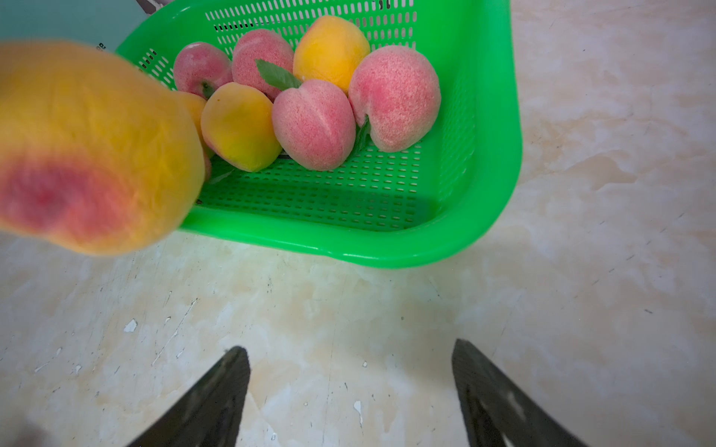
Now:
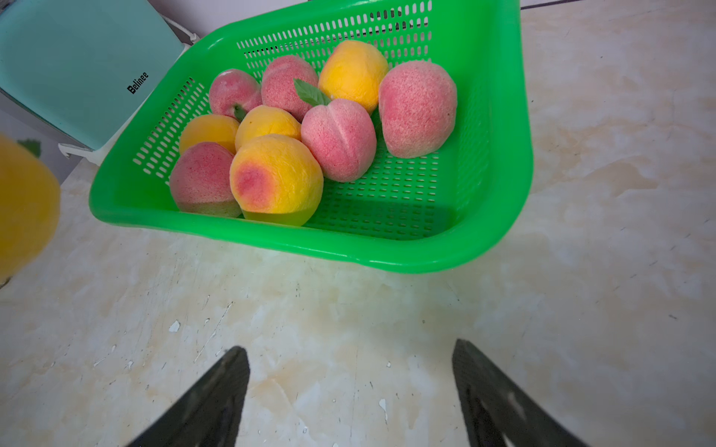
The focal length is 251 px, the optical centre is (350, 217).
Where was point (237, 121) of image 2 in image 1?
[205, 99]
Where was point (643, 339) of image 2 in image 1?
[620, 334]
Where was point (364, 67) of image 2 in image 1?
[344, 46]
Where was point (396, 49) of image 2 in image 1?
[379, 30]
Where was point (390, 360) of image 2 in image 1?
[367, 359]
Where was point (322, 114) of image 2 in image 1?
[297, 94]
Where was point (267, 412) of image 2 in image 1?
hidden
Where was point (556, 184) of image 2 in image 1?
[538, 176]
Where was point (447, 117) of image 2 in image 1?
[431, 103]
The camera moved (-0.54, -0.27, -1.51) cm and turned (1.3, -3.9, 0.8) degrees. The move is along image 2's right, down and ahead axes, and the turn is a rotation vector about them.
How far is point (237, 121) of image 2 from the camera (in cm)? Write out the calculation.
Same point in image 1: (205, 99)
Lens distortion: small, but non-square pixels can throw off triangulation
Depth ~ 31.0 cm
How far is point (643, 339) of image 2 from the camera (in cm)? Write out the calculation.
Same point in image 1: (620, 334)
Lens distortion: small
Without the rotation = (620, 334) rotated by (-1.3, 3.9, -0.8) degrees = (665, 347)
Parallax in x = 665 - 643 = 22 px
Pixels from centre = 665 - 350 = 315 px
Depth = (focal length * move right - pixels from centre * move ahead) / parallax = (251 * (-0.54) - 315 * (-1.51)) / 22 = (-135.54 - (-475.65)) / 22 = 340.11 / 22 = 15.5 cm
